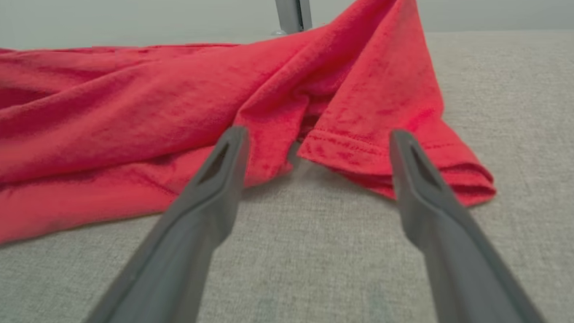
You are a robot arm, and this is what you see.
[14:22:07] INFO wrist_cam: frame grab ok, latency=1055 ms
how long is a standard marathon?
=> A marathon is about 42.2 km long.
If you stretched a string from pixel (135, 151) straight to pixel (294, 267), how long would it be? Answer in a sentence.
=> In the real scene, pixel (135, 151) and pixel (294, 267) are separated by 113 millimetres, point to point.
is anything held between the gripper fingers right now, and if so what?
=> No, the fingers are open with nothing gripped between them.
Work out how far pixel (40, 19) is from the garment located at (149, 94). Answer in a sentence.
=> The distance separating pixel (40, 19) and the garment located at (149, 94) is roughly 800 millimetres.
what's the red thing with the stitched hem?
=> a piece of clothing
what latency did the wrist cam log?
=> 1055 ms
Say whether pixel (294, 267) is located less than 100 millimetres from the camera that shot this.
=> No.
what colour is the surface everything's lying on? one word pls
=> Grey
